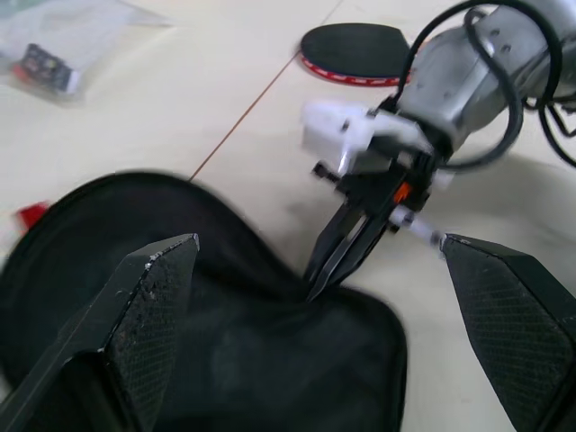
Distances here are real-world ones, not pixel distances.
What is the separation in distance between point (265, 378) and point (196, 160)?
204mm

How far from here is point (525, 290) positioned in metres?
0.067

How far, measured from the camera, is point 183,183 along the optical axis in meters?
0.299

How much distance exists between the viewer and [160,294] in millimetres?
76

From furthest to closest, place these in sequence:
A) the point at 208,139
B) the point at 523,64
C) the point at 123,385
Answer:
the point at 208,139 → the point at 523,64 → the point at 123,385

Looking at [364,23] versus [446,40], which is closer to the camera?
[446,40]

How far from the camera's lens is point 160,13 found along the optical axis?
524 millimetres

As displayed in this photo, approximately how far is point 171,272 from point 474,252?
0.072 metres

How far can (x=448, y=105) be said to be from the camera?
210 mm

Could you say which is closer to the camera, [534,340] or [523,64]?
[534,340]

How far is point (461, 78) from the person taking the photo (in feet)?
0.686

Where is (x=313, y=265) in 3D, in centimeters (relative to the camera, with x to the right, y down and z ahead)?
(1.8, 3.3, 24.7)

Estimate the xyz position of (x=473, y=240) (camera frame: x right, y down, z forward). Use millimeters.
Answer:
(48, 6, 91)

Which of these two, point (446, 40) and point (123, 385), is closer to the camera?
point (123, 385)

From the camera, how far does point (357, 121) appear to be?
0.584ft

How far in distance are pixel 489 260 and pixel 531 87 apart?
199 millimetres

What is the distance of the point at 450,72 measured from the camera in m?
0.212

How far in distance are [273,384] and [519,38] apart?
9.84 inches

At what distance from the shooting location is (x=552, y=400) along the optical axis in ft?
0.198

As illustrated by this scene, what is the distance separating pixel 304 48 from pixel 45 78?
30.4cm

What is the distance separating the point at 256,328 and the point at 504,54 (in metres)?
0.225

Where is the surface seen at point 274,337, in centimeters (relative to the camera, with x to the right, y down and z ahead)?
(-0.8, 7.8, 23.2)

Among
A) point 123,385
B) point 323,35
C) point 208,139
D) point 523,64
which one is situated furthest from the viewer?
point 323,35
